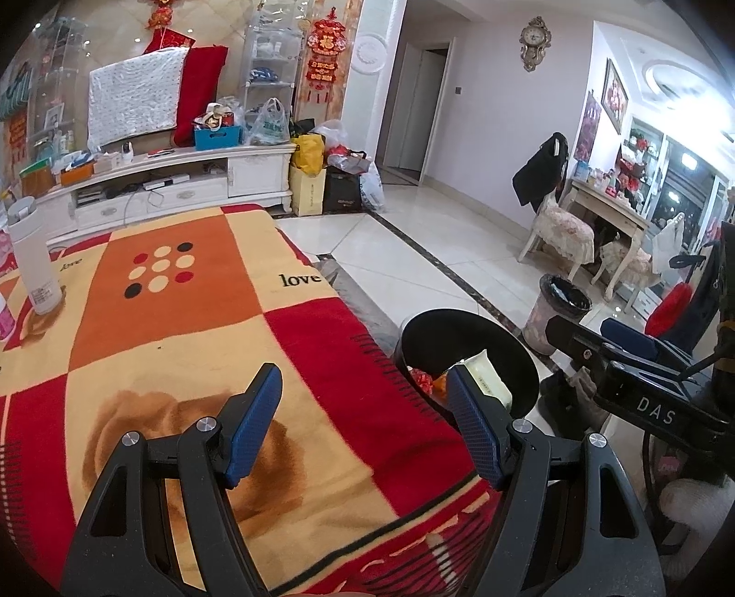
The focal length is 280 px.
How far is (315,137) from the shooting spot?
5.185ft

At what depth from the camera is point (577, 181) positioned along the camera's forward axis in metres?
1.802

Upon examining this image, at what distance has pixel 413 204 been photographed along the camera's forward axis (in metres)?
2.522

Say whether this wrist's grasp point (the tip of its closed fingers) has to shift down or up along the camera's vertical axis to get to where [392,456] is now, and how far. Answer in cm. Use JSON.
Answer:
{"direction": "down", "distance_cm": 8.9}

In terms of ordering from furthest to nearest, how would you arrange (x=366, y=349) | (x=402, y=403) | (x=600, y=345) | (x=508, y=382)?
(x=508, y=382) → (x=366, y=349) → (x=402, y=403) → (x=600, y=345)

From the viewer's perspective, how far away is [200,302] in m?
0.304

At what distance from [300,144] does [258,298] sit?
1.608 meters

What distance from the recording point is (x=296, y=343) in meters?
0.285

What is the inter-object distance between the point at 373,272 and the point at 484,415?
1.338 m

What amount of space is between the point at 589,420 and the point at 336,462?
109.3 centimetres

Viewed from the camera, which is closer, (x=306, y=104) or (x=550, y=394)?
(x=550, y=394)

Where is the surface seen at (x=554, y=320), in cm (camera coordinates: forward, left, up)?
(14.3, -11.6, -1.2)

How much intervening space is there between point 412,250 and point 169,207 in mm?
1540

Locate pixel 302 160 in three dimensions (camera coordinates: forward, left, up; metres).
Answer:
(1.619, 0.393, 0.893)

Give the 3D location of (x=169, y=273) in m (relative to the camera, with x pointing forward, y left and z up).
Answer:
(0.335, 0.278, 0.038)

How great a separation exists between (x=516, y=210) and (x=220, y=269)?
2.731 metres

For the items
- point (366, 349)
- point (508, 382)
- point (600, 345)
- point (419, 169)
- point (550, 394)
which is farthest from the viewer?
point (419, 169)

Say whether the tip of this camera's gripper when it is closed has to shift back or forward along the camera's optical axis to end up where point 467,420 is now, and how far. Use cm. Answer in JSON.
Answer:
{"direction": "back", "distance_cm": 4.1}

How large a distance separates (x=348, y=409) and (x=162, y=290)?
0.933ft

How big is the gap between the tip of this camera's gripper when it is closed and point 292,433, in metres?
0.118

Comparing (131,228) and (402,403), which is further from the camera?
(131,228)

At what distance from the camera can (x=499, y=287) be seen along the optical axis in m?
1.526

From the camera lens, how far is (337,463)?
0.190 meters

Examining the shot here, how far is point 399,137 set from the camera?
3.645 m

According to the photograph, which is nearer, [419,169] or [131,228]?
[131,228]

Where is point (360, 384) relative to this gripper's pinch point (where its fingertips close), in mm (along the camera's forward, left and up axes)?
(126, 3, -44)

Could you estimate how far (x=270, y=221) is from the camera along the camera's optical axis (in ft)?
1.726
